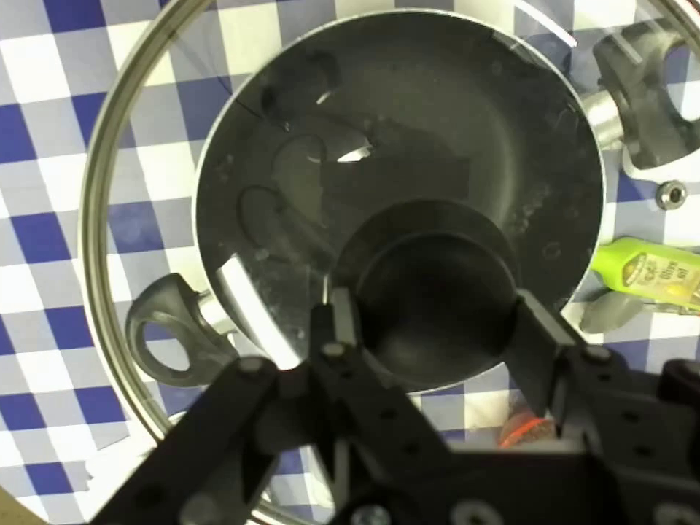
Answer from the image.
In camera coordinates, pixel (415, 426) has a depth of 94 millimeters.
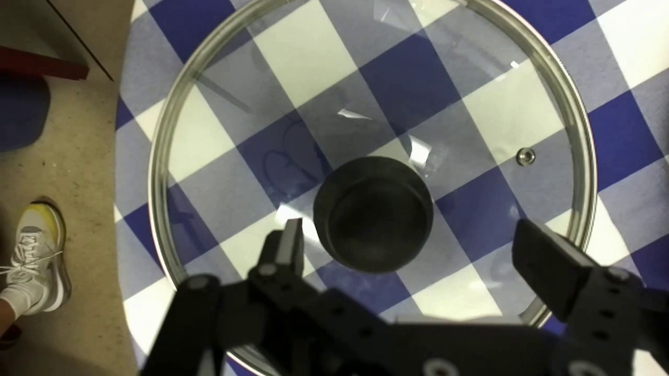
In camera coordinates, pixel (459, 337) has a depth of 92 millimeters.
